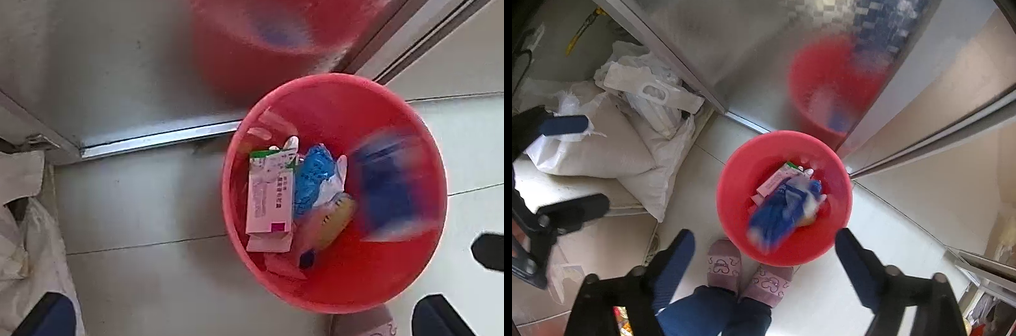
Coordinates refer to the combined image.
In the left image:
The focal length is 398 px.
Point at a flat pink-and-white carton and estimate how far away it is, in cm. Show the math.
Location: (270, 197)
Edges: (266, 252), (274, 146)
Size in pixels = √((274 − 266)² + (252 − 146)²) = 106 px
Physical size ≈ 13.0 cm
Depth = focal length × physical size ÷ size in pixels = 398 × 13.0 ÷ 106 = 48.8 cm
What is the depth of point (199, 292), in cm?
54.6
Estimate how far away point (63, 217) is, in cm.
53.3
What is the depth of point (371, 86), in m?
0.368
